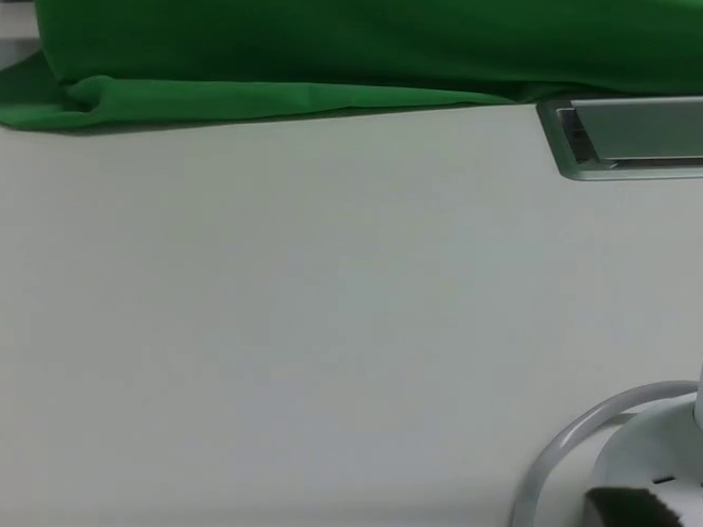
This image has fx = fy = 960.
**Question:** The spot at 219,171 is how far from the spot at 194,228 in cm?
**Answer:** Around 6 centimeters.

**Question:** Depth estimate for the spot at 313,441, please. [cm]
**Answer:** Around 35 centimeters.

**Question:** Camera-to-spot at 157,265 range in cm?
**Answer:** Around 46 centimeters.

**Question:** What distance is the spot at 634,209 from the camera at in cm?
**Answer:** Around 48 centimeters.

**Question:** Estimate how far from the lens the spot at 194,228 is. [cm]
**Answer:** Around 49 centimeters.

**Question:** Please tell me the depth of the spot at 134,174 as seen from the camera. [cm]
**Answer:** Around 54 centimeters.

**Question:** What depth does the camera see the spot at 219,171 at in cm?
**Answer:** Around 54 centimeters.

